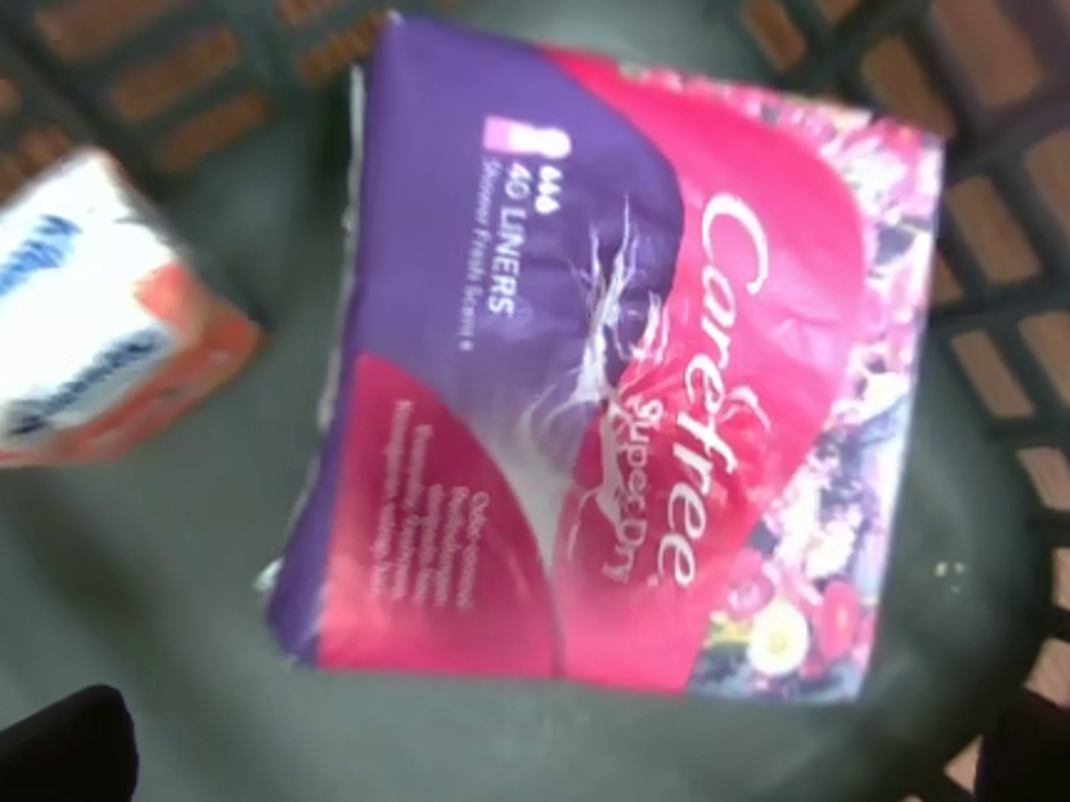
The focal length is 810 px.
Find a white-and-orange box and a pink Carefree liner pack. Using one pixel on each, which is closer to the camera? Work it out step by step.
White-and-orange box: at (43, 311), depth ≈ 12.3 cm
Pink Carefree liner pack: at (616, 398), depth ≈ 15.8 cm
Depths: 12.3 < 15.8
Closer: white-and-orange box
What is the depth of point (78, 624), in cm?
19.8
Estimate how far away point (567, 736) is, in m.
0.22
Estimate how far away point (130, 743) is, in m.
0.09
